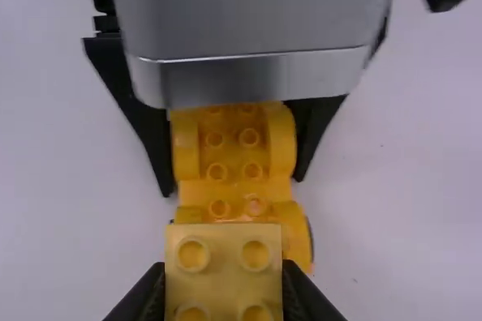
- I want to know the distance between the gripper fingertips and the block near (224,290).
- 0.7 centimetres
